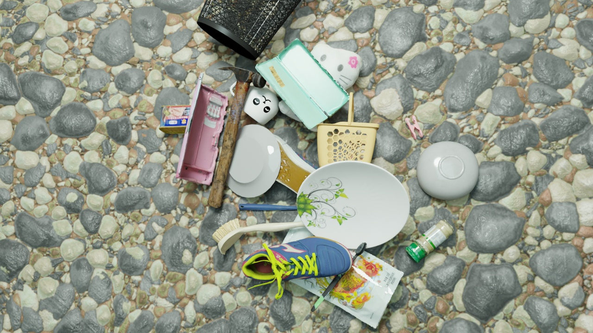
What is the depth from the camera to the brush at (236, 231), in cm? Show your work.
Edge pixels: (219, 251), (302, 222)
Physical span parallel to the image plane ≈ 19.9 cm
Span in the image = sqrt((302 - 219)^2 + (251 - 222)^2) = 88 px
Focal length ≈ 430 px
Distance = focal length * physical span / span in the image = 430 * 19.9 / 88 = 97.2 cm
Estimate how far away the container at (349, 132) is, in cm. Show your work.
Edge pixels: (351, 91), (350, 160)
Physical span parallel to the image plane ≈ 15.0 cm
Span in the image = sqrt((351 - 350)^2 + (160 - 91)^2) = 69 px
Distance = focal length * physical span / span in the image = 430 * 15.0 / 69 = 93.5 cm
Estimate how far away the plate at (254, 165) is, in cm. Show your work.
Edge pixels: (263, 126), (245, 197)
Physical span parallel to the image plane ≈ 17.2 cm
Span in the image = sqrt((263 - 245)^2 + (197 - 126)^2) = 73 px
Distance = focal length * physical span / span in the image = 430 * 17.2 / 73 = 101.3 cm
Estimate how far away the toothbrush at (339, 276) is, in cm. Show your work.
Edge pixels: (365, 243), (311, 310)
Physical span parallel to the image plane ≈ 18.5 cm
Span in the image = sqrt((365 - 311)^2 + (310 - 243)^2) = 86 px
Distance = focal length * physical span / span in the image = 430 * 18.5 / 86 = 92.5 cm
